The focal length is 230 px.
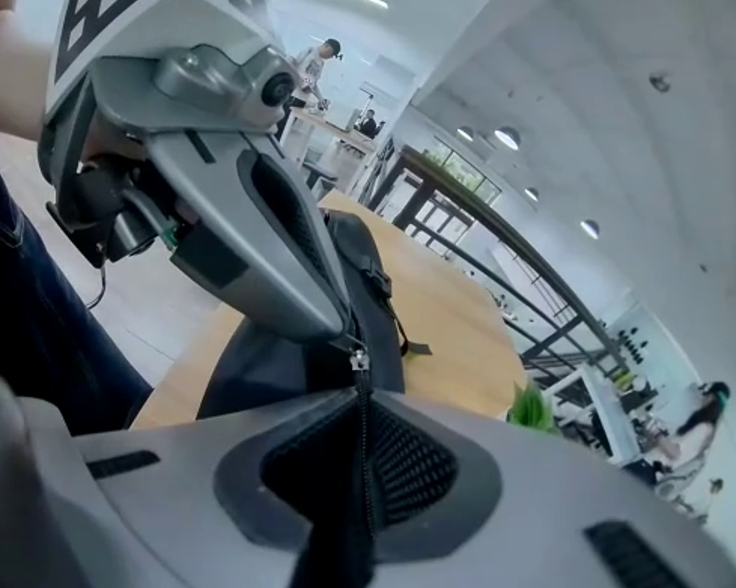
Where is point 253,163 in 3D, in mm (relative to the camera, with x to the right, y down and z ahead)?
(-48, -55, 81)

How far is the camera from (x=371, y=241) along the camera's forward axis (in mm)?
293

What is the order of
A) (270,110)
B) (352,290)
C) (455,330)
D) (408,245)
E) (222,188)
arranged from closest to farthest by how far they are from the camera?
(222,188)
(270,110)
(352,290)
(455,330)
(408,245)

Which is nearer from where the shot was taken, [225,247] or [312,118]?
[225,247]

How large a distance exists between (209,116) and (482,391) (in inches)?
22.38

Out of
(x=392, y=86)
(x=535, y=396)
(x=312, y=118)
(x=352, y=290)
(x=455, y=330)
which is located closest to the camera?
(x=352, y=290)

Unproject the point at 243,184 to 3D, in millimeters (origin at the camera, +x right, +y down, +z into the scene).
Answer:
(-46, -40, 71)

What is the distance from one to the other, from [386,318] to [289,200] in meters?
0.186

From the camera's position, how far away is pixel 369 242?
29.0 centimetres

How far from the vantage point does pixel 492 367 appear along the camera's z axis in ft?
1.749

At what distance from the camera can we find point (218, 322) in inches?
10.37

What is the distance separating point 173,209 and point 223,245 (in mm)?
21

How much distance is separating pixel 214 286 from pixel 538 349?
1.957 metres

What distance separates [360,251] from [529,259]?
1.146m

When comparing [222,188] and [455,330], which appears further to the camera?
[455,330]

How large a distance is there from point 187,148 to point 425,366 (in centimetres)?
43.3

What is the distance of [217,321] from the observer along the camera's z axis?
0.868 feet

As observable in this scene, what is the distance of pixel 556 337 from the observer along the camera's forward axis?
1346 mm

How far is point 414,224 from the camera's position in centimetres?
95.3

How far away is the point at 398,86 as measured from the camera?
356.8 cm

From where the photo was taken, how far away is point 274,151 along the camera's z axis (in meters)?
0.102

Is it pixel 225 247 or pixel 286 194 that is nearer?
pixel 225 247

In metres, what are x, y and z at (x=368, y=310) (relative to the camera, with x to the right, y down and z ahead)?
(0.000, 0.018, 0.242)
